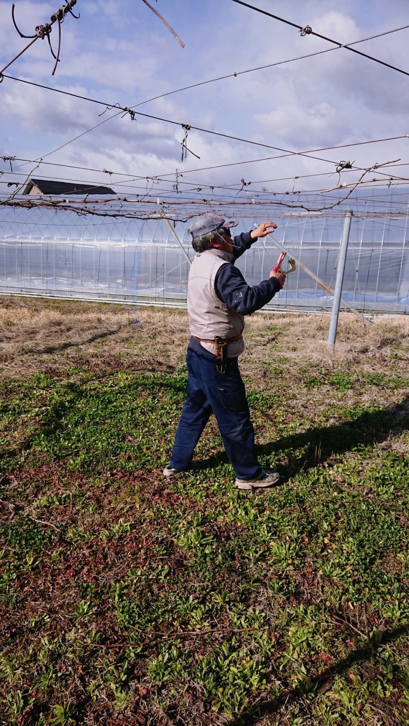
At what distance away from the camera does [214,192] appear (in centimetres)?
2198

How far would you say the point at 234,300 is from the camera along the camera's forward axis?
3197mm

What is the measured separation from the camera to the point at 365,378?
6746mm

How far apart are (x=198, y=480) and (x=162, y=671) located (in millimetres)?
1757

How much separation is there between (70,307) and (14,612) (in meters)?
14.3

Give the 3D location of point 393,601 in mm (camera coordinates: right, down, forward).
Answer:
(1116, 1413, 2660)

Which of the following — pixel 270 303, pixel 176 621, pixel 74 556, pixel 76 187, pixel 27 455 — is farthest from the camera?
pixel 76 187

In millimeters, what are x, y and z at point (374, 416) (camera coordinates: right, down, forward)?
(2004, 630, 5293)

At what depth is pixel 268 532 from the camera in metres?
3.24

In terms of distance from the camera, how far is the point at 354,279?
1493cm

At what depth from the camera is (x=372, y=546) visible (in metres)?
3.10

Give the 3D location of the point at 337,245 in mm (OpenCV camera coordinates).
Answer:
(4454, -3940, 15086)

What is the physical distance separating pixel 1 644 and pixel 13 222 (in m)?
20.4

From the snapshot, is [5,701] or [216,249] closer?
[5,701]

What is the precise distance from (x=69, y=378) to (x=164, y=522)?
12.4 feet

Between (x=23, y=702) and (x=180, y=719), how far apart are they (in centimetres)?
75

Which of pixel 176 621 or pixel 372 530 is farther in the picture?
pixel 372 530

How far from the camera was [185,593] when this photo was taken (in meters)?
2.74

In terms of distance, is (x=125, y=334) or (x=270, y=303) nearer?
(x=125, y=334)

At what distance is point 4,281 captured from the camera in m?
19.8

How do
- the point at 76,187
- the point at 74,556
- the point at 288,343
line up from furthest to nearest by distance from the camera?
the point at 76,187, the point at 288,343, the point at 74,556

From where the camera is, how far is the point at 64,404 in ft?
18.3

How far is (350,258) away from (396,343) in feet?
22.0
